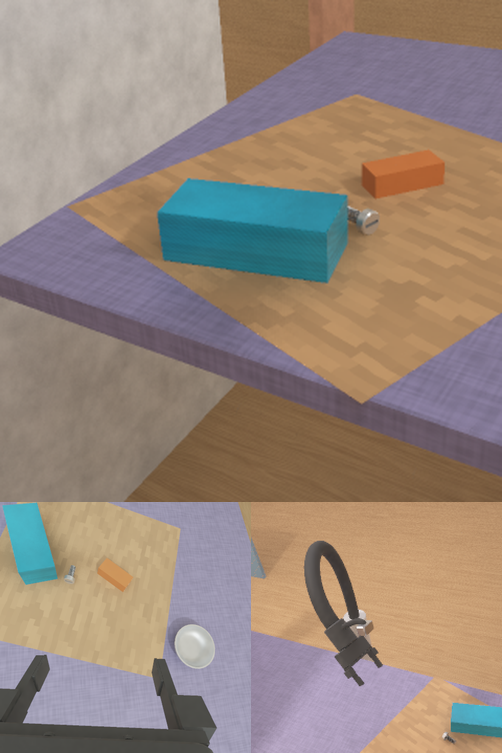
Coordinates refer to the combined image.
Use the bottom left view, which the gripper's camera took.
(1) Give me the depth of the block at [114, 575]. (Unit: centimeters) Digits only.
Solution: 37.1
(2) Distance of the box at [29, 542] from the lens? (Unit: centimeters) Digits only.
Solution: 30.9
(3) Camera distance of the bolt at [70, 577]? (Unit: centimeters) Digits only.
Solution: 34.3
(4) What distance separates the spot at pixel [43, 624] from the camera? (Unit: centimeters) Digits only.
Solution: 32.9
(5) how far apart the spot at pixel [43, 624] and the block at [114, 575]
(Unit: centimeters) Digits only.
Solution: 18.1
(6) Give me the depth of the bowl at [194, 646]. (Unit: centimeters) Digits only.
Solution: 40.5
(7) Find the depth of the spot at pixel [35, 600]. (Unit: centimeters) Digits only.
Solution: 33.5
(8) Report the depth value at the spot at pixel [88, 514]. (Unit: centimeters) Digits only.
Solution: 41.6
